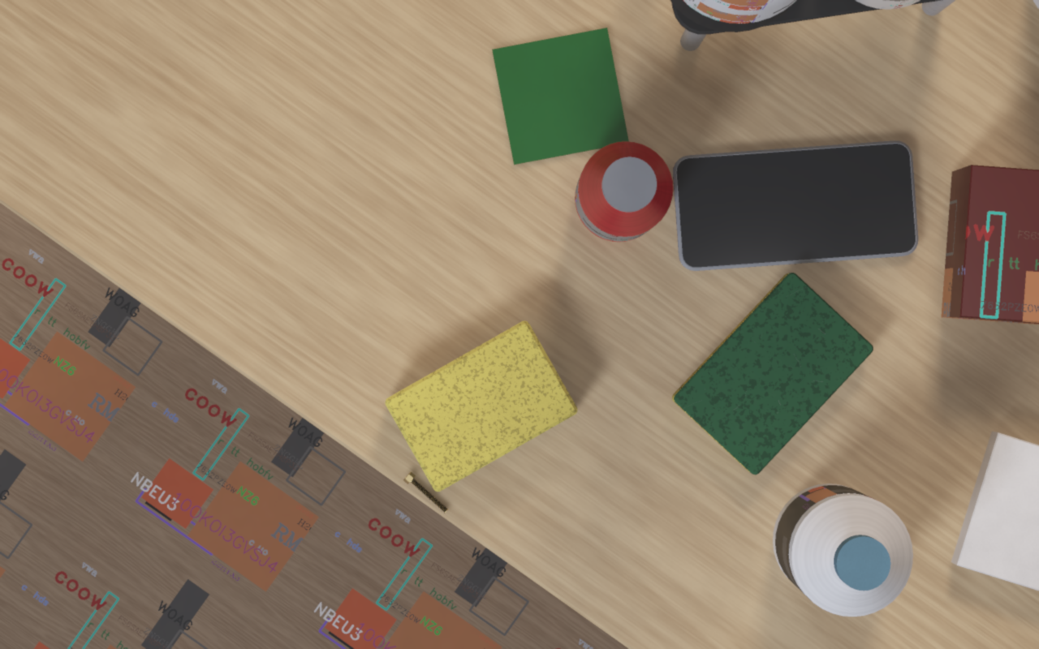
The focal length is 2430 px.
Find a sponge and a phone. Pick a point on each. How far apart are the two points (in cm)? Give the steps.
Sponge: at (773, 373), depth ≈ 146.8 cm
Phone: at (795, 205), depth ≈ 148.4 cm
Offset in the image plane ≈ 10.4 cm
Depth offset = 148.4 - 146.8 = 1.6 cm
Distance = √(offset in the image plane² + depth offset²) = √(10.4² + 1.6²) = 10.5 cm
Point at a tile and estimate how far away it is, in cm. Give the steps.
Location: (560, 96)
Opposite edges: (549, 38), (571, 153)
Size in pixels = √((571 - 549)² + (153 - 38)²) = 117 px
Real size ≈ 7.2 cm
Distance from the camera = focal length · real size / size in pixels = 2430 · 7.2 / 117 = 149.5 cm
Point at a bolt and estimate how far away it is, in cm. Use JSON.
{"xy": [423, 490], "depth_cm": 148.8}
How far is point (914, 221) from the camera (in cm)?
148.4
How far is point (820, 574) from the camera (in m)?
1.372
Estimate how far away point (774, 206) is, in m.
1.484
